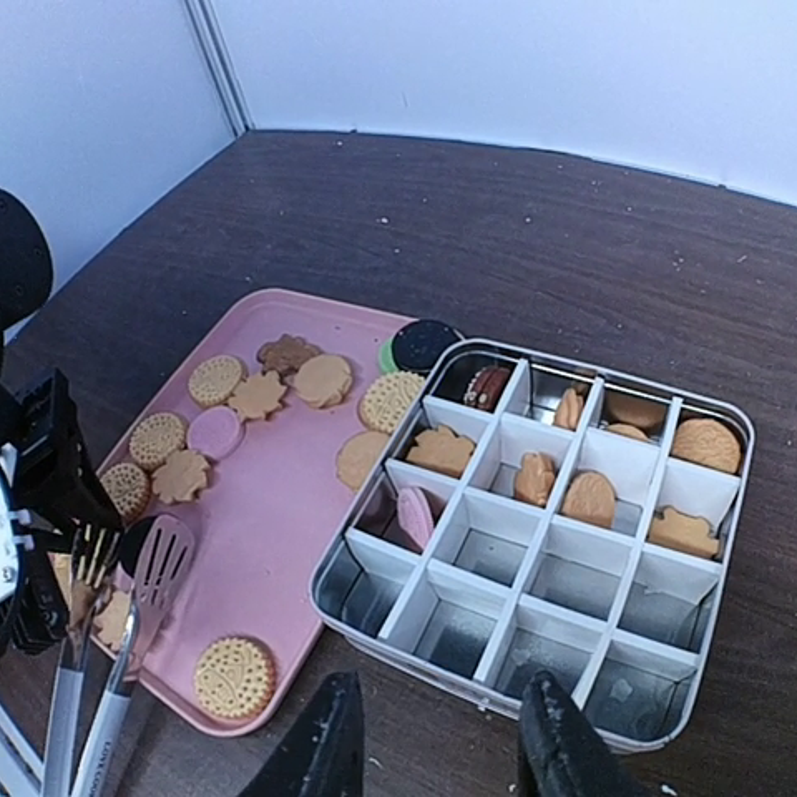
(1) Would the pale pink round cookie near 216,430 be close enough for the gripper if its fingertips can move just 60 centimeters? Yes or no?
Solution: yes
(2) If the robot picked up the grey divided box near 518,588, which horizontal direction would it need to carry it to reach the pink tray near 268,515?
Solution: left
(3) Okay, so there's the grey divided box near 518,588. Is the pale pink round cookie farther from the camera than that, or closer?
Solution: farther
